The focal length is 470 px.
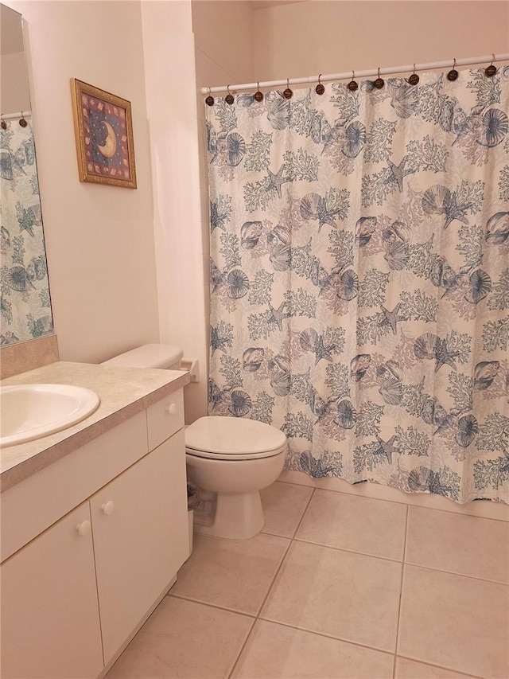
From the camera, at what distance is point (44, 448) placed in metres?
1.00

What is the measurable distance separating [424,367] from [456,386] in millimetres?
152

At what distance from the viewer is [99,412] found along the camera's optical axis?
1209 millimetres

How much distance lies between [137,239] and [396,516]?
1740 millimetres

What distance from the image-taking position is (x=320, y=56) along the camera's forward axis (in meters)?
2.65

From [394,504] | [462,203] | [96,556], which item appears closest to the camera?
[96,556]

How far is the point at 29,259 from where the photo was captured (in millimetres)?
1581

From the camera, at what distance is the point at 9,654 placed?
3.13 ft

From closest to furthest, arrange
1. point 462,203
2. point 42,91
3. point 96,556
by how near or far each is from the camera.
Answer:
point 96,556, point 42,91, point 462,203

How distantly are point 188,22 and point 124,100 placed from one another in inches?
18.3

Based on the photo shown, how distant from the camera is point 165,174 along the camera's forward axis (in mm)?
2246

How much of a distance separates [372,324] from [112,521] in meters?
1.36

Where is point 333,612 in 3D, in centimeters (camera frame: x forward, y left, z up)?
(160, -27, -93)

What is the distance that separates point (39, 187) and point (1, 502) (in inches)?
43.7

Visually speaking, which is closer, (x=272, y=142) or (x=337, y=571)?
(x=337, y=571)

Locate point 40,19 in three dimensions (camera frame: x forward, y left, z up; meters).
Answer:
(1.58, 0.71, 1.07)

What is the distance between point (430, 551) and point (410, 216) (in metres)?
1.37

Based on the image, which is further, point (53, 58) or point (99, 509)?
point (53, 58)

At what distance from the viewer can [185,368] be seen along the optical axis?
7.85 ft

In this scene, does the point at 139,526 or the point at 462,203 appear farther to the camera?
the point at 462,203

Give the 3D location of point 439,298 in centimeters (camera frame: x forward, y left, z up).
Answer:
(199, -78, 17)

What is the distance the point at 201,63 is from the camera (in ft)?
7.13

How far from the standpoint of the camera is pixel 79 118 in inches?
69.1
